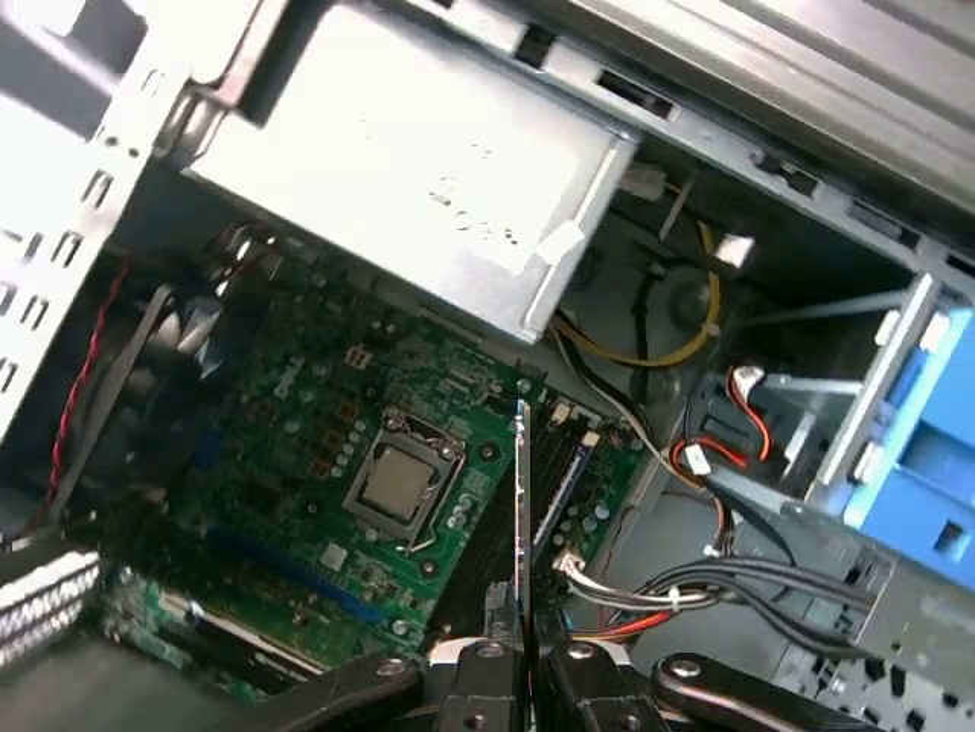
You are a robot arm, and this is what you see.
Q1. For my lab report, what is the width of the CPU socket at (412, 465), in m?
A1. Close to 0.047 m.

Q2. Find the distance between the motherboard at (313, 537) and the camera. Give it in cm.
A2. Estimated at 34.7 cm.

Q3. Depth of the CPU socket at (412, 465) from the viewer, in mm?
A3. Looks like 341 mm.

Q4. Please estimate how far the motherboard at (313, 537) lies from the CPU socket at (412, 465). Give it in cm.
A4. They're about 7.2 cm apart.

